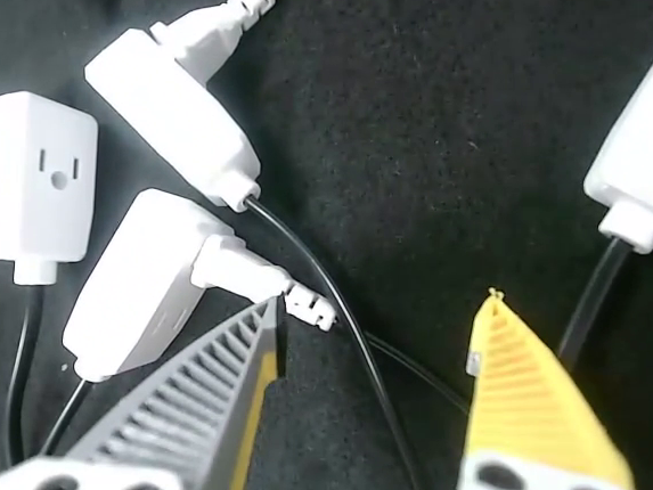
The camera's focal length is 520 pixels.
[request] From where this photo was taken, how far away is the tabletop seen at (434, 101)? Roughly is fine. Don't use digits.
[reply] one hundred forty-four millimetres
[request] Distance from camera to the socket seen at (34, 174): does it exceed 60 millimetres? Answer yes or no.
[reply] yes
[request] Let me know the depth of the surface at (92, 332). Roughly is fine. Don't use digits.
[reply] one hundred thirty-four millimetres
[request] Checking: how far is the tabletop seen at (434, 101) from the lead seen at (360, 335)? Roughly is fine. Don't use digits.
[reply] sixty-seven millimetres
[request] Work out how far the lead seen at (360, 335) is from the camera's viewpoint. Roughly is fine. Don't use digits.
[reply] one hundred thirty-three millimetres
[request] Report the depth value at the surface at (13, 418). Roughly is fine. Don't use digits.
[reply] one hundred sixty millimetres
[request] Estimate the camera's range to the surface at (294, 176). Roughly is fine. Don't use digits.
[reply] one hundred fifty-two millimetres
[request] Give me the depth of the surface at (367, 315). Roughly is fine. Don't use digits.
[reply] one hundred forty-two millimetres
